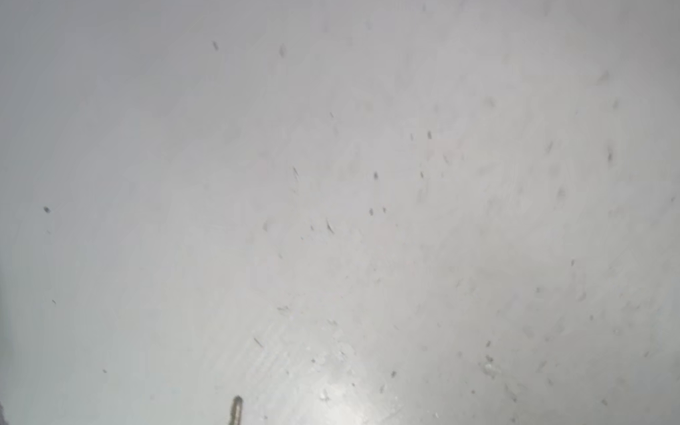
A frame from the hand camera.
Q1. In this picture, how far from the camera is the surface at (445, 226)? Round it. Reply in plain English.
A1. In camera coordinates, the surface at (445, 226) has a depth of 14 cm.

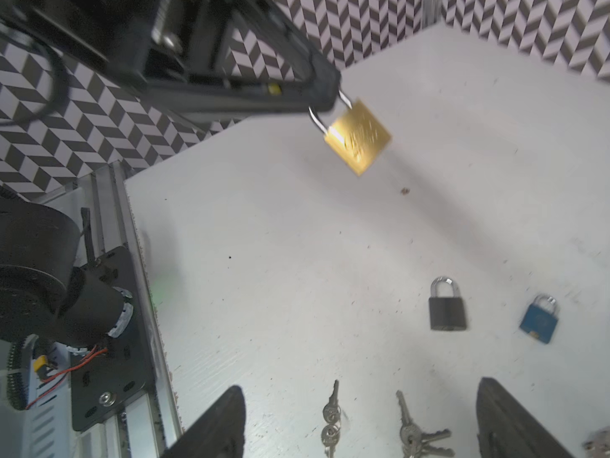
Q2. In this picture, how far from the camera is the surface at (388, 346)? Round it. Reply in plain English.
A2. In camera coordinates, the surface at (388, 346) has a depth of 25 cm.

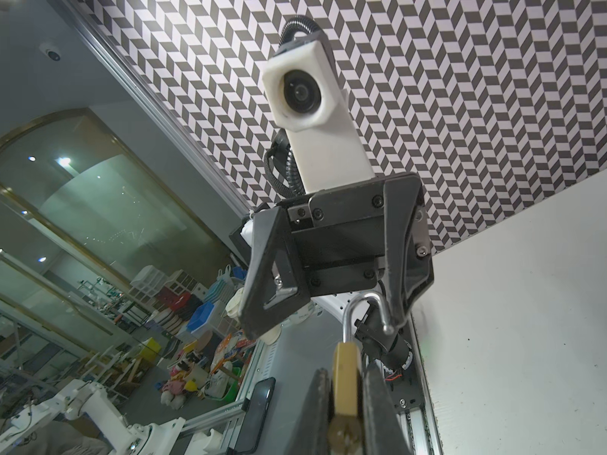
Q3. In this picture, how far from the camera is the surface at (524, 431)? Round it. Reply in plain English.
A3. In camera coordinates, the surface at (524, 431) has a depth of 29 cm.

